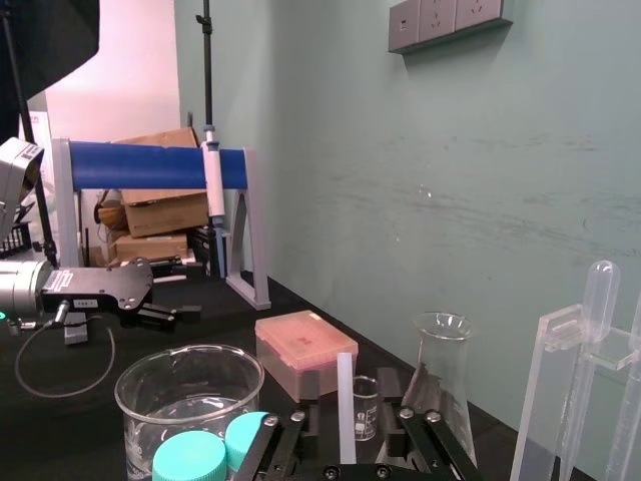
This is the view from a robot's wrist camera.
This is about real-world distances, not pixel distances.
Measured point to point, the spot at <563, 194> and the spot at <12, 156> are 67 centimetres apart.
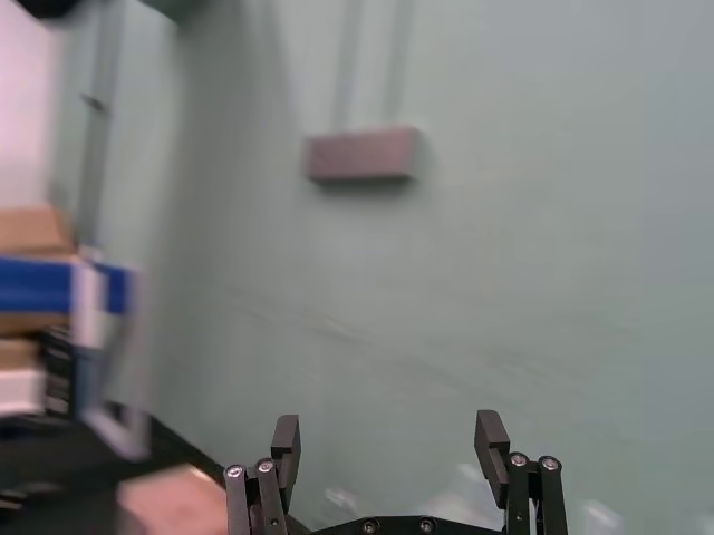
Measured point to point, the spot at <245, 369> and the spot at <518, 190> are 75 centimetres apart.
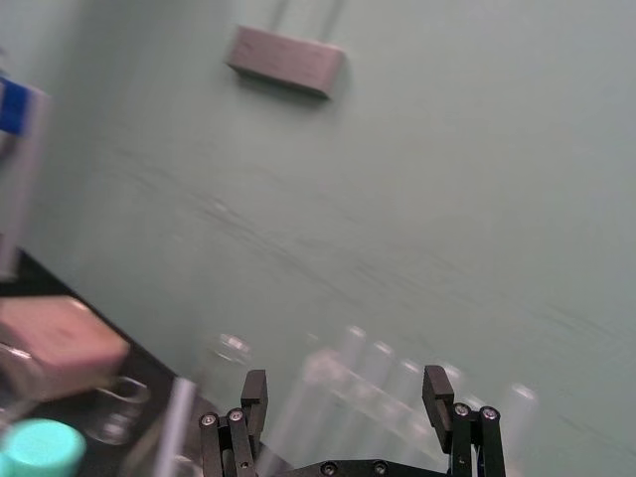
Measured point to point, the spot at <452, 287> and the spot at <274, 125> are 49 centimetres apart.
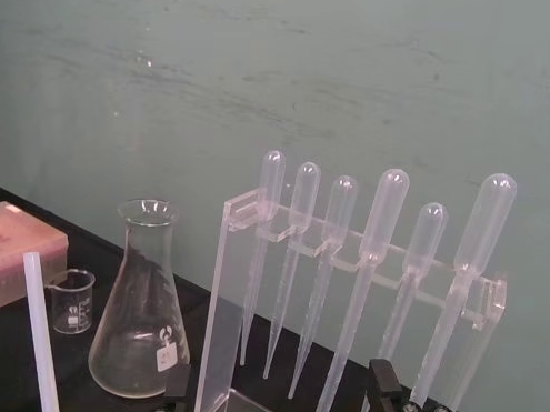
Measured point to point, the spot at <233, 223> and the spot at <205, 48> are 56 centimetres apart.
